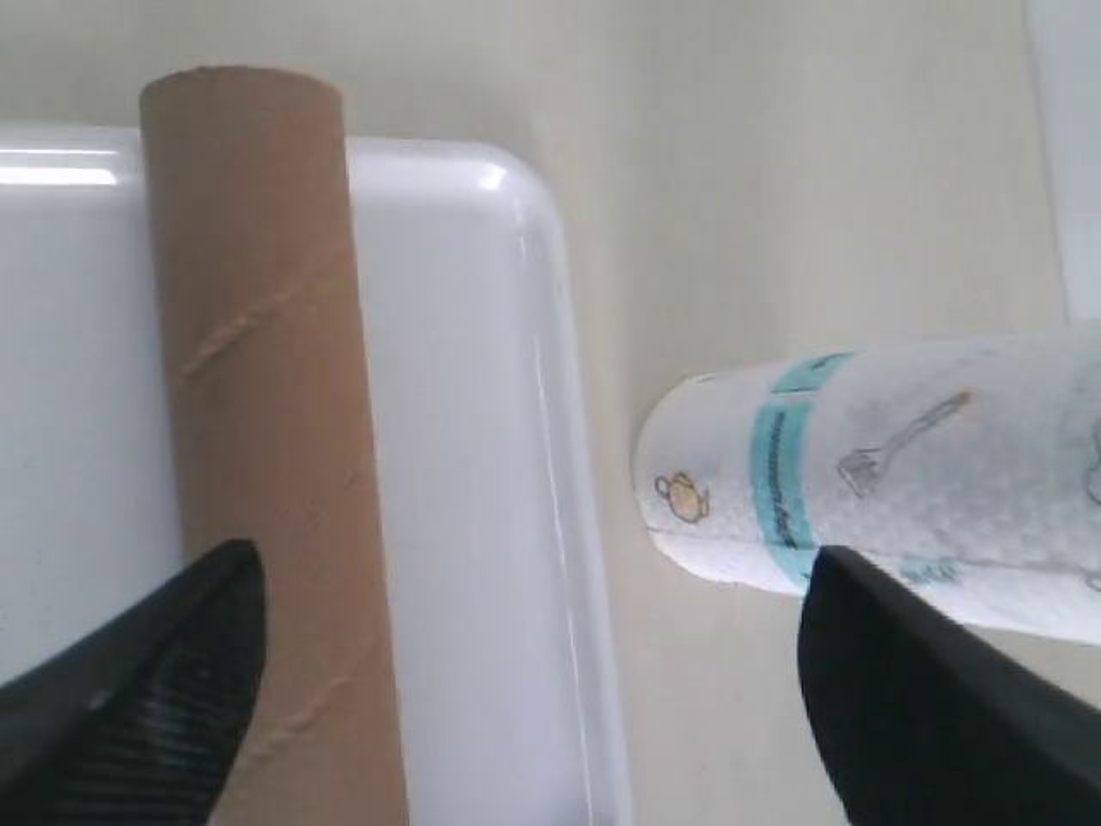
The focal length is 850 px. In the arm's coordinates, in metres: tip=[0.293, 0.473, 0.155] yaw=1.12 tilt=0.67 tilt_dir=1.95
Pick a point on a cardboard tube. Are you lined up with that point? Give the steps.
Cardboard tube: pixel (246, 164)
Spot straight below the gripper: (344, 548)
Gap right in the image ≈ -0.029 m
Gap up in the image ≈ 0.089 m
Image right, in the arm's axes = (cos(yaw), sin(yaw)) = (cos(1.12), sin(1.12)) = (0.436, 0.900)
Image up, in the arm's axes = (-sin(yaw), cos(yaw)) = (-0.900, 0.436)
Move = gap right * image right + gap up * image up = -0.029 * (0.436, 0.900) + 0.089 * (-0.900, 0.436) = (-0.093, 0.013) m
Target = tip + move = (0.293, 0.473) + (-0.093, 0.013) = (0.200, 0.486) m
Length of the move = sqrt((-0.093)^2 + 0.013^2) = 0.094 m
Lined up (within 0.02 m)? 0.094 >= 0.02, so no
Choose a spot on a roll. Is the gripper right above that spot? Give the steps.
Roll: pixel (938, 456)
Spot straight below the gripper: (344, 548)
Gap right in the image ≈ 0.124 m
Gap up in the image ≈ 0.024 m
Image right, in the arm's axes = (cos(yaw), sin(yaw)) = (cos(1.12), sin(1.12)) = (0.436, 0.900)
Image up, in the arm's axes = (-sin(yaw), cos(yaw)) = (-0.900, 0.436)
Move = gap right * image right + gap up * image up = 0.124 * (0.436, 0.900) + 0.024 * (-0.900, 0.436) = (0.032, 0.122) m
Target = tip + move = (0.293, 0.473) + (0.032, 0.122) = (0.325, 0.595) m
Length of the move = sqrt(0.032^2 + 0.122^2) = 0.126 m
Lined up (within 0.02 m)? 0.126 >= 0.02, so no
